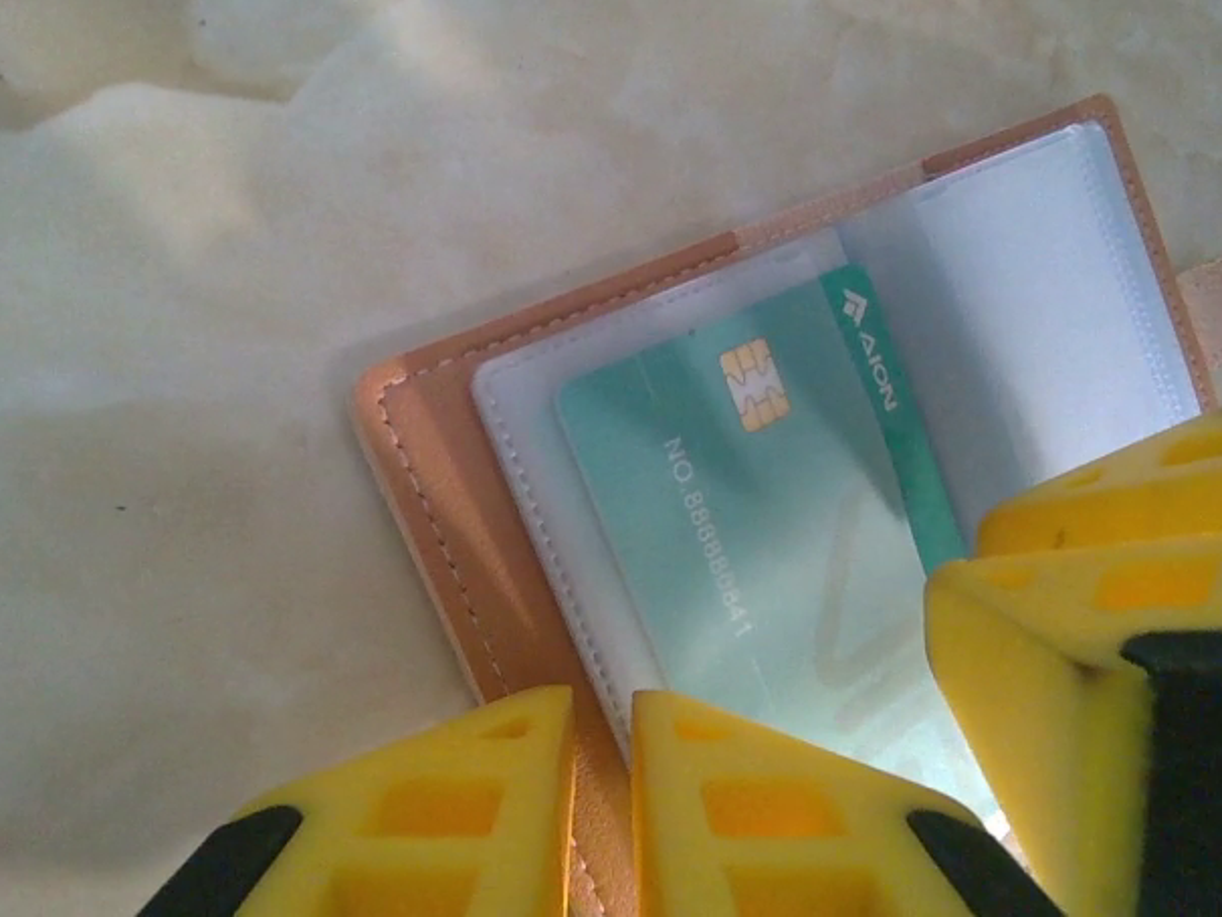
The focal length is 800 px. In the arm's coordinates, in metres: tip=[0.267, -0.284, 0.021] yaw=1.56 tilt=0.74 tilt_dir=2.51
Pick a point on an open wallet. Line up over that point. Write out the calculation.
Open wallet: pixel (433, 495)
Going straight down, the gripper lands at: (591, 723)
Error right in the picture ~ -0.019 m
Error up in the picture ~ 0.027 m
Picture right, in the arm's axes = (cos(yaw), sin(yaw)) = (cos(1.56), sin(1.56)) = (0.011, 1.000)
Picture up, in the arm's axes = (-sin(yaw), cos(yaw)) = (-1.000, 0.011)
Move = error right * picture right + error up * picture up = -0.019 * (0.011, 1.000) + 0.027 * (-1.000, 0.011) = (-0.027, -0.019) m
Target = tip + move = (0.267, -0.284) + (-0.027, -0.019) = (0.240, -0.303) m
Length of the move = sqrt((-0.027)**2 + (-0.019)**2) = 0.033 m
Already lined up (within 0.02 m)? 0.033 >= 0.02, so no
